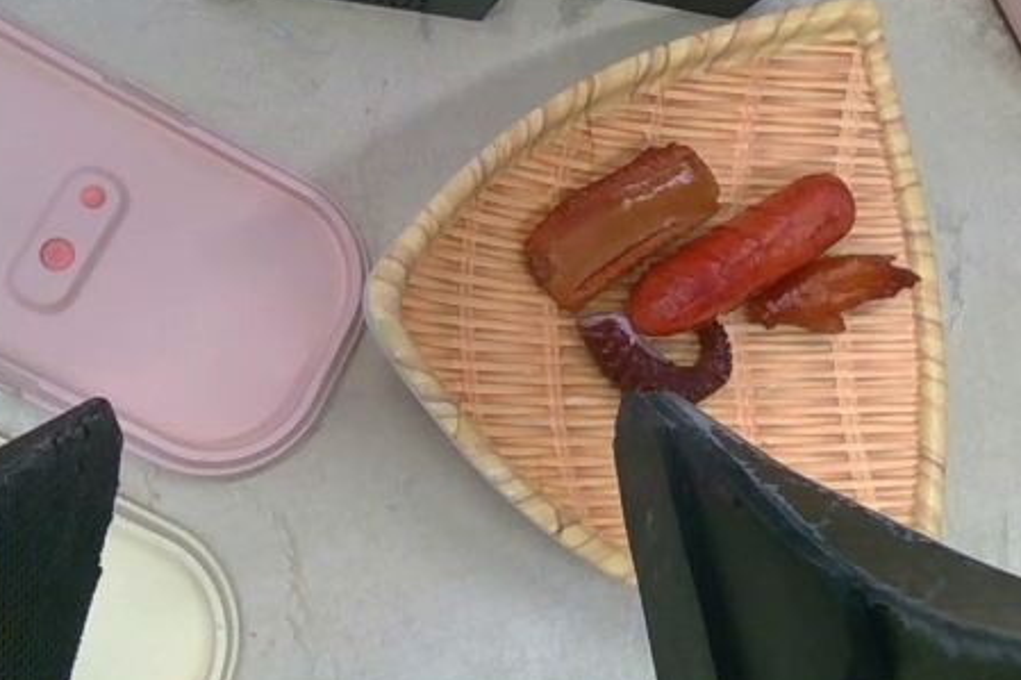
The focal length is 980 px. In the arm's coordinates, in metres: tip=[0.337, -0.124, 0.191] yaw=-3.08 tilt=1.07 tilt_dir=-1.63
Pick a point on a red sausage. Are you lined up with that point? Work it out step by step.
Red sausage: pixel (799, 221)
Where the gripper would land, going straight down: (283, 436)
Offset right in the image ≈ 0.172 m
Offset up in the image ≈ 0.074 m
Image right, in the arm's axes = (cos(yaw), sin(yaw)) = (cos(-3.08), sin(-3.08)) = (-0.998, -0.062)
Image up, in the arm's axes = (-sin(yaw), cos(yaw)) = (0.062, -0.998)
Move = offset right * image right + offset up * image up = 0.172 * (-0.998, -0.062) + 0.074 * (0.062, -0.998) = (-0.167, -0.085) m
Target = tip + move = (0.337, -0.124) + (-0.167, -0.085) = (0.170, -0.209) m
Distance to move = sqrt((-0.167)^2 + (-0.085)^2) = 0.187 m
Lined up (within 0.02 m)? 0.187 >= 0.02, so no
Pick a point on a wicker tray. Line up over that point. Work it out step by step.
Wicker tray: pixel (772, 92)
Where the gripper would land, going straight down: (283, 436)
Offset right in the image ≈ 0.170 m
Offset up in the image ≈ 0.124 m
Image right, in the arm's axes = (cos(yaw), sin(yaw)) = (cos(-3.08), sin(-3.08)) = (-0.998, -0.062)
Image up, in the arm's axes = (-sin(yaw), cos(yaw)) = (0.062, -0.998)
Move = offset right * image right + offset up * image up = 0.170 * (-0.998, -0.062) + 0.124 * (0.062, -0.998) = (-0.162, -0.134) m
Target = tip + move = (0.337, -0.124) + (-0.162, -0.134) = (0.175, -0.258) m
Distance to move = sqrt((-0.162)^2 + (-0.134)^2) = 0.210 m
Lined up before the move (within 0.02 m)? 0.210 >= 0.02, so no
